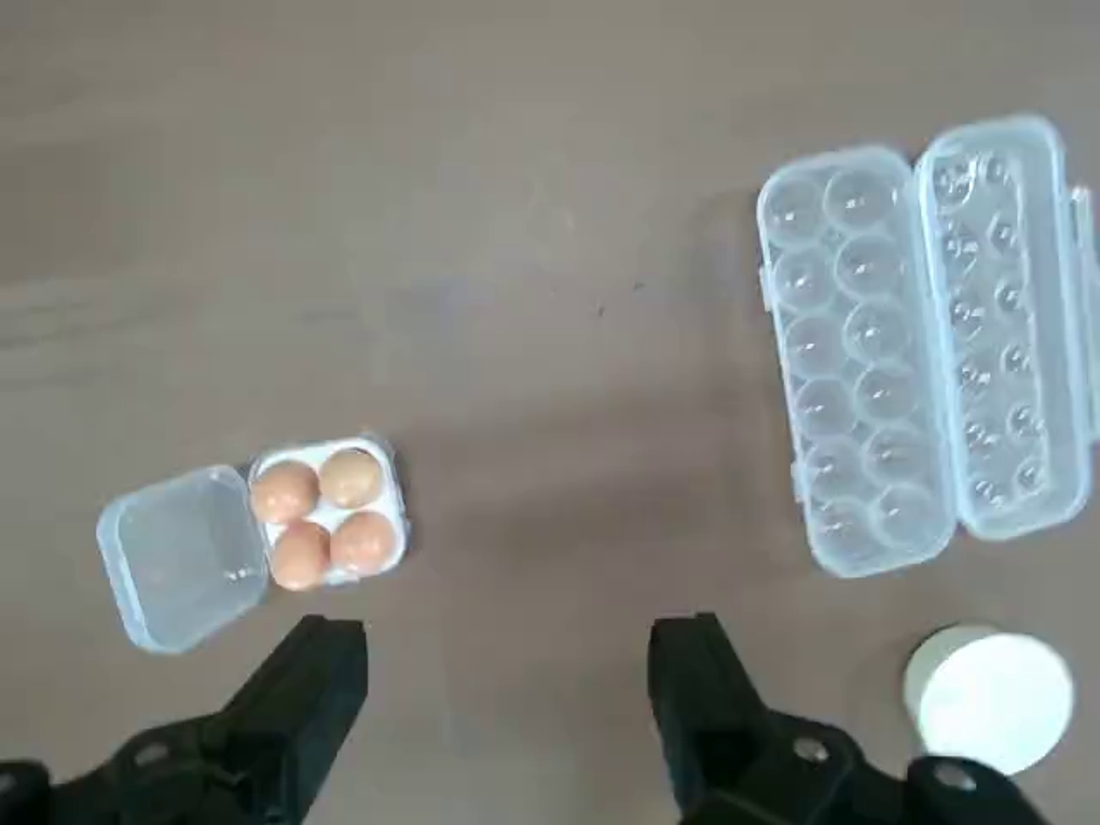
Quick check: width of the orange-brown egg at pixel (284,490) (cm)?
roughly 4.4 cm
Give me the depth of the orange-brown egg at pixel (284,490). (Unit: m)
roughly 0.451 m
